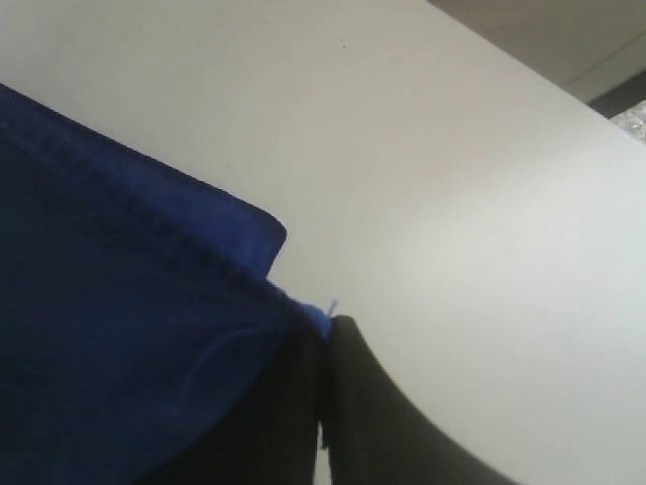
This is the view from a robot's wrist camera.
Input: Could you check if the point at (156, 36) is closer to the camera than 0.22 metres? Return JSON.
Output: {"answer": false}
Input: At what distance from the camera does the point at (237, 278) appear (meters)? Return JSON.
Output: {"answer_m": 0.310}
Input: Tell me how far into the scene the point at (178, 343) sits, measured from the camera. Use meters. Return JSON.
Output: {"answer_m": 0.289}
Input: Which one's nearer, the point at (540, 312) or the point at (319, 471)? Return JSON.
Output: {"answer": "point at (319, 471)"}
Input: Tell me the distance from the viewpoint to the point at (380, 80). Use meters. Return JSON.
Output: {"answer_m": 0.408}
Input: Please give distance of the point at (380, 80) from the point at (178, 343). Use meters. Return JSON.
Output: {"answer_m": 0.256}
